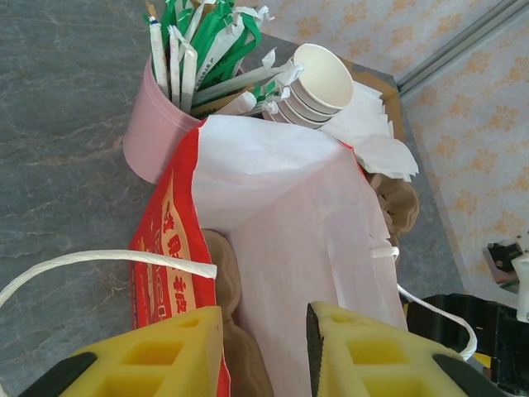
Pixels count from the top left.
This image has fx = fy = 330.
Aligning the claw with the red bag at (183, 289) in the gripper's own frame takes 4 cm left and 4 cm down.
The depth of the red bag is 16 cm.
